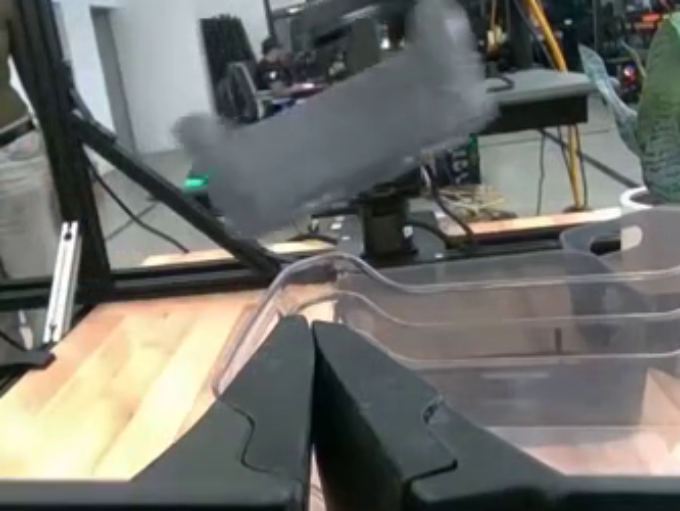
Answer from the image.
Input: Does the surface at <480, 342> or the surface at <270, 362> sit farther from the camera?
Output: surface at <480, 342>
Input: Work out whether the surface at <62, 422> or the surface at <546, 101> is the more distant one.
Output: surface at <546, 101>
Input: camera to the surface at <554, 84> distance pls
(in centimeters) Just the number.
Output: 109.1
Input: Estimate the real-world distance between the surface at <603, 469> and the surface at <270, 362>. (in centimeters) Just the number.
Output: 38.5
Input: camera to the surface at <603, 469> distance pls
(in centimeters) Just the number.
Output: 41.6
